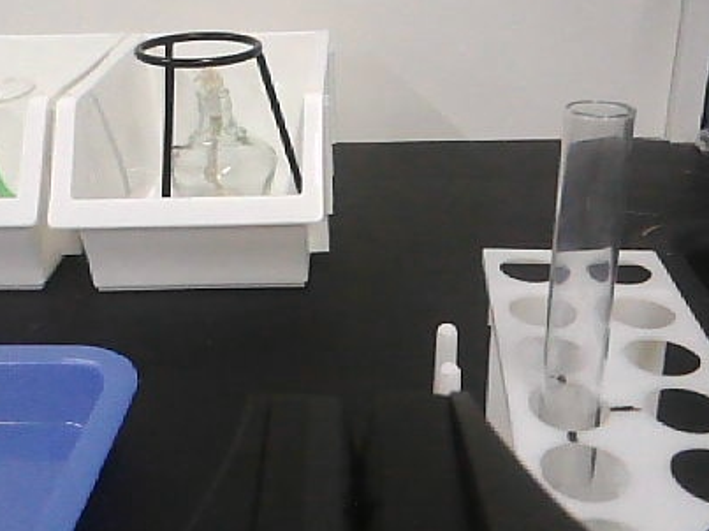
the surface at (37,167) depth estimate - 491 mm
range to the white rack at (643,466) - 239 mm
